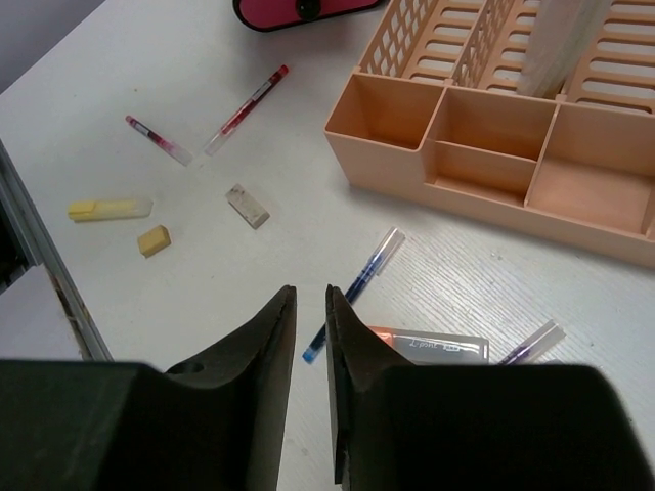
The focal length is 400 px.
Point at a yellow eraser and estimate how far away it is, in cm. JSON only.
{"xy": [154, 240], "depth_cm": 43.9}
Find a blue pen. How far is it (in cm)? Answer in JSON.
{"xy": [392, 240], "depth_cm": 36.7}
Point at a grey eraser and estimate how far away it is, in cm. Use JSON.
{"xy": [242, 202], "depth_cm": 42.4}
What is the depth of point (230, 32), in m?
0.55
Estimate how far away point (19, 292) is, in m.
0.48
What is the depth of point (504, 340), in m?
0.31
